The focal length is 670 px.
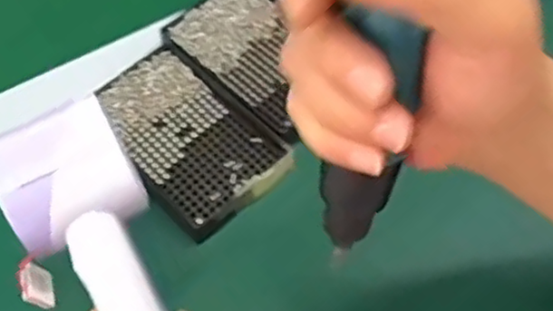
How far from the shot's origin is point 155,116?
48.6cm

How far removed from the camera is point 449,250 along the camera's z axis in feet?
1.741

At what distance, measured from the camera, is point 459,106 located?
9.47 inches

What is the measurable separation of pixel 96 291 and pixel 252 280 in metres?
0.247

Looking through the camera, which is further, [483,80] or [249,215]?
[249,215]

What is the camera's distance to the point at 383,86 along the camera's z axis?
0.737 ft

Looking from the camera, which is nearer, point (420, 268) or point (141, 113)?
point (141, 113)

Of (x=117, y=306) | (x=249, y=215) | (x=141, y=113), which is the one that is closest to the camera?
(x=117, y=306)

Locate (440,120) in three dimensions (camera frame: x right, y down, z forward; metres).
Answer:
(0.061, -0.013, 0.251)

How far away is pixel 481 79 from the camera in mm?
227

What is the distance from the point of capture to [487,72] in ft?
0.733

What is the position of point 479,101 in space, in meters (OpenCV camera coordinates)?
(0.070, -0.019, 0.234)

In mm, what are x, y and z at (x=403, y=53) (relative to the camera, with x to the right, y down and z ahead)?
(45, -36, 237)

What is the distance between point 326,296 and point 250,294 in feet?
0.207

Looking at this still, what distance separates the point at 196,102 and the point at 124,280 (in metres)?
0.207

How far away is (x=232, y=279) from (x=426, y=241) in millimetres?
159

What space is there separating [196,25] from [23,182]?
0.258 meters

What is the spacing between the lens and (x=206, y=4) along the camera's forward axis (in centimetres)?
52.9

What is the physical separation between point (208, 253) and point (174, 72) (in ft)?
0.486

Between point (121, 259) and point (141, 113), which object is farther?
point (141, 113)

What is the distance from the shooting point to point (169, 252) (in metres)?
0.529

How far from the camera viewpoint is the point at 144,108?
1.597 feet

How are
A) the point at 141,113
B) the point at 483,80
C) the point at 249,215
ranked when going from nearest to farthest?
the point at 483,80
the point at 141,113
the point at 249,215
